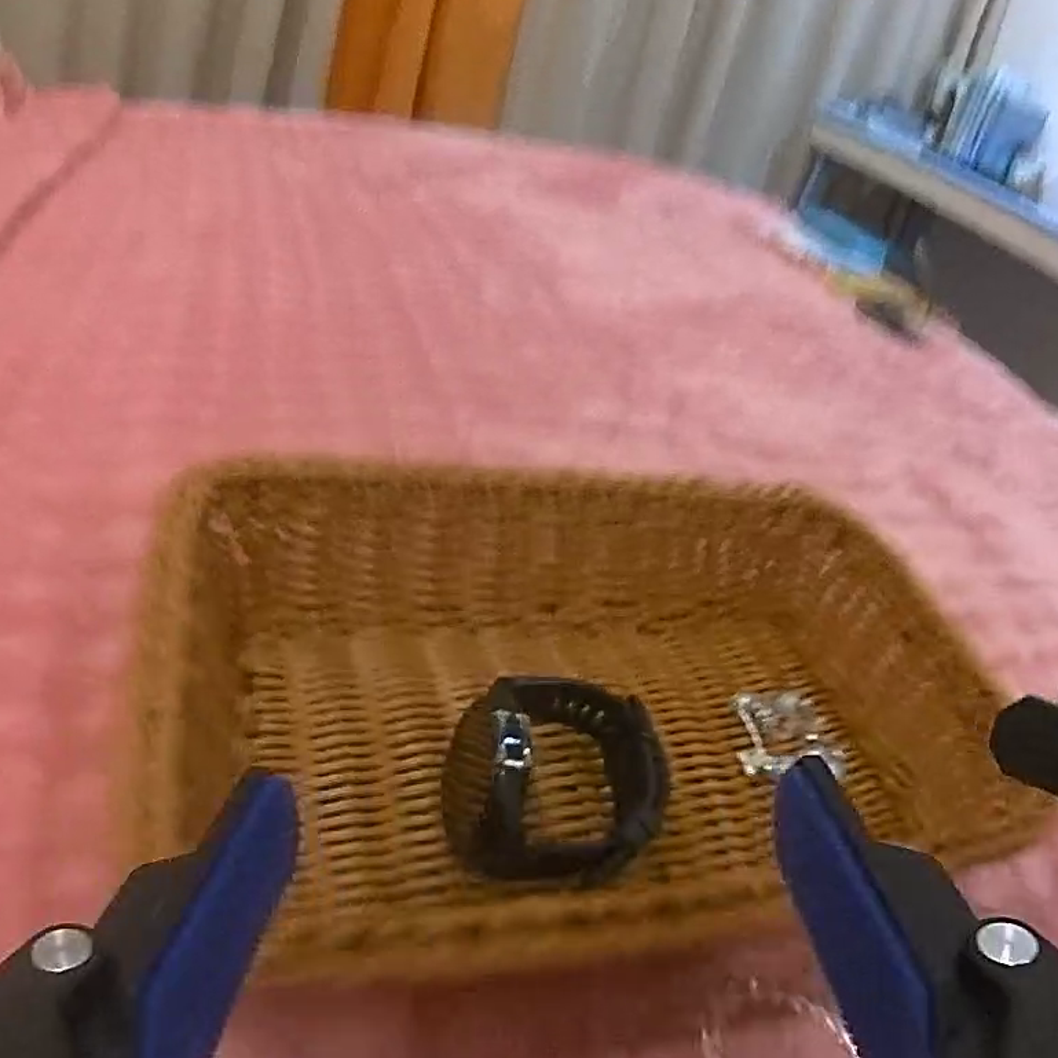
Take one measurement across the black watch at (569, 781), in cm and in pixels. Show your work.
True span ≈ 6.7 cm
Endpoints: (442, 776), (667, 786)
Apparent span = √((667 - 442)² + (786 - 776)²) = 225 px
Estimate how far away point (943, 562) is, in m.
0.476
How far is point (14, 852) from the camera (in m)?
0.208
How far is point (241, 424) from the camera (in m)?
0.416
